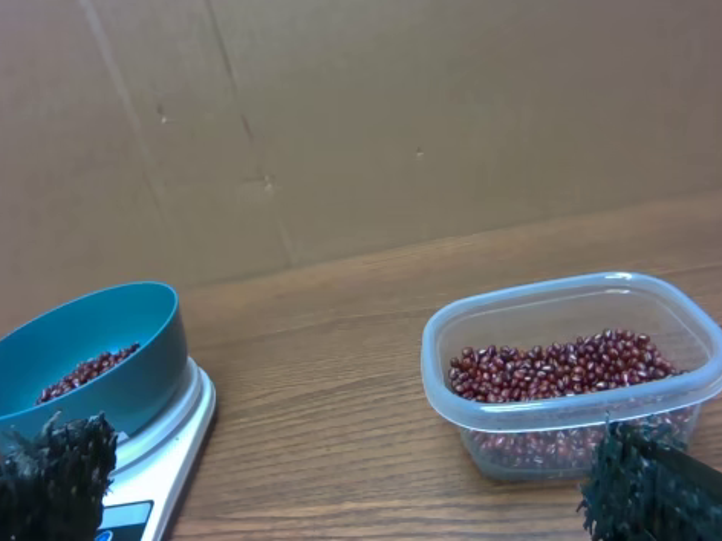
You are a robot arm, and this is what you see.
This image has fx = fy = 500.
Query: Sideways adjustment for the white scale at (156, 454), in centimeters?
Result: 14.5 cm left.
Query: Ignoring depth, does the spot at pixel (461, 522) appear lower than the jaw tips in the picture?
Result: Yes.
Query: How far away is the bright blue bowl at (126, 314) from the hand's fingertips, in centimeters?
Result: Approximately 40.8 cm.
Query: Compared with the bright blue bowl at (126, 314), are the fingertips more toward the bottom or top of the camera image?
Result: Bottom.
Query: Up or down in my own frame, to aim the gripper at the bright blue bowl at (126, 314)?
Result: Down.
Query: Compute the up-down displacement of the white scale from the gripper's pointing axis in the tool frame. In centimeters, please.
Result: 19.9 cm down.
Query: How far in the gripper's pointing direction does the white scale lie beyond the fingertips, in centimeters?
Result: Approximately 19.1 cm.
